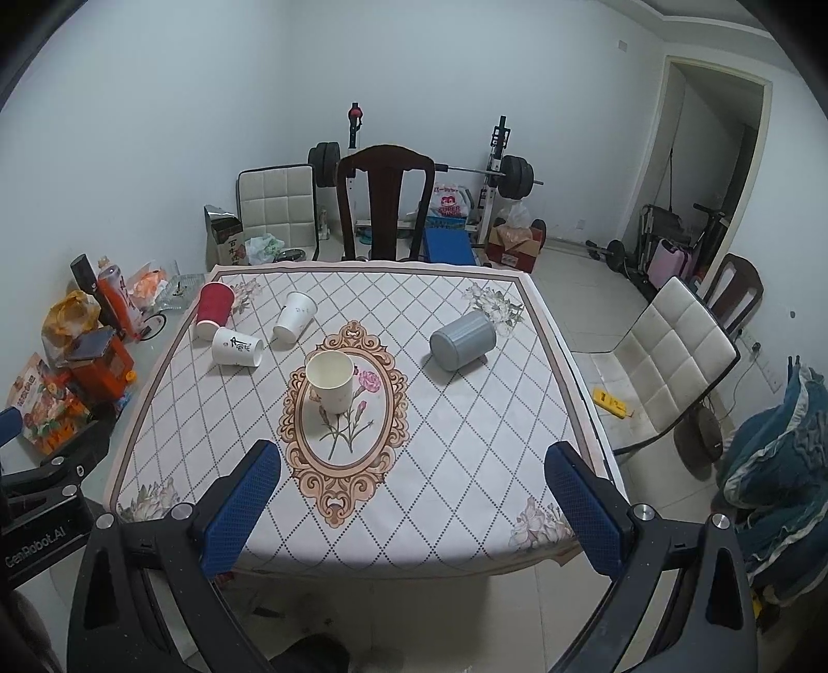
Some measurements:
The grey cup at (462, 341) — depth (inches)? 21.3 in or so.
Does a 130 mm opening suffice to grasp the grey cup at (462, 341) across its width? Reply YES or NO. YES.
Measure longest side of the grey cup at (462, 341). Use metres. 0.126 m end to end.
